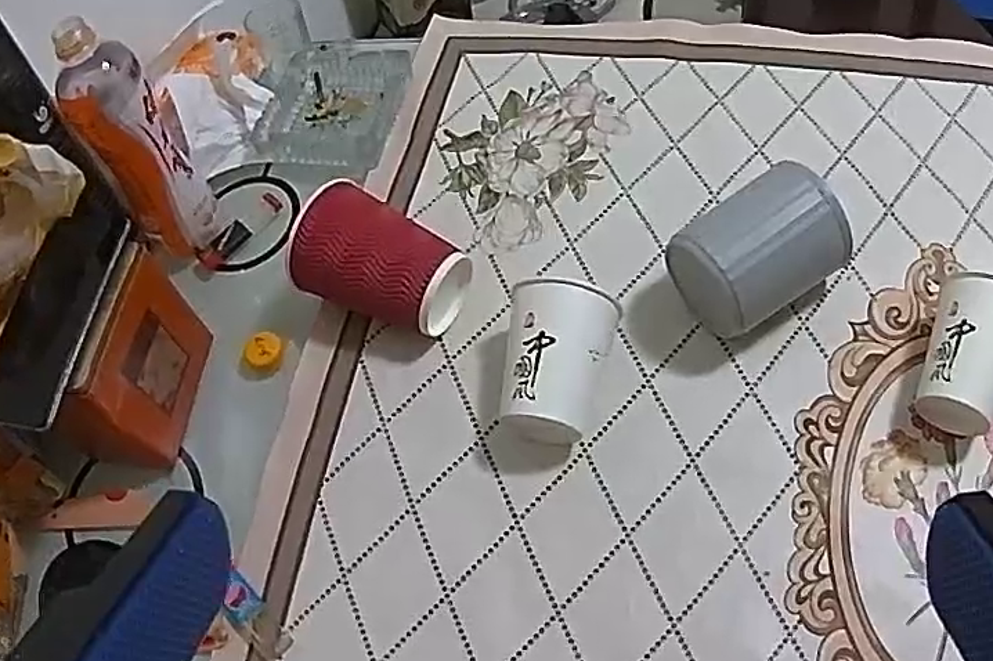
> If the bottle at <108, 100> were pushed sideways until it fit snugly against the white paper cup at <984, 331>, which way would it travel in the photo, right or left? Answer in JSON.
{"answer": "right"}
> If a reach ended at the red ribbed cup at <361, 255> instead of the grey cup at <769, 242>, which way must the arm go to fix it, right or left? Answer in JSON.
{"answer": "right"}
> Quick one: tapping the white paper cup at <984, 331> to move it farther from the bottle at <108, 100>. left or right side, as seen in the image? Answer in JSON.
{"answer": "left"}
